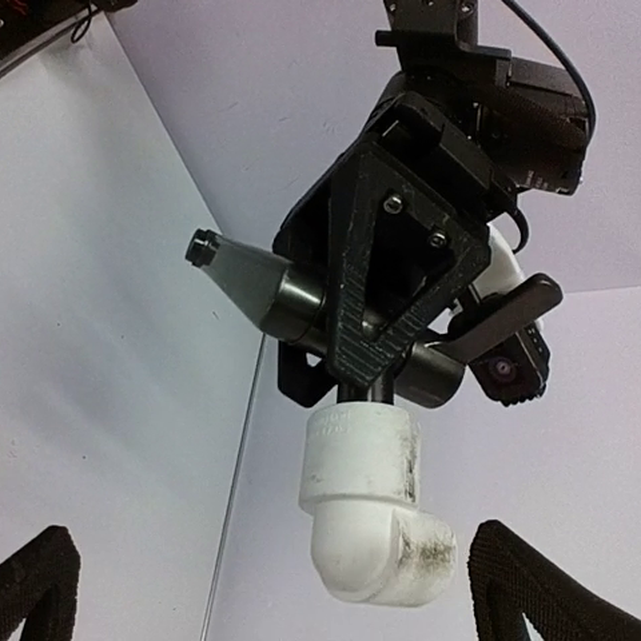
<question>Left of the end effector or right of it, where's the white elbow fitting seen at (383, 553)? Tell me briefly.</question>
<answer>Should be right.</answer>
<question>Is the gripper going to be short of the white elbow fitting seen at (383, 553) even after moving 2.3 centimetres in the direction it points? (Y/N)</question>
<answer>N.</answer>
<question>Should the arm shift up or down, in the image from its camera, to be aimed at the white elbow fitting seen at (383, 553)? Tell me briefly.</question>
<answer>Looks like down.</answer>
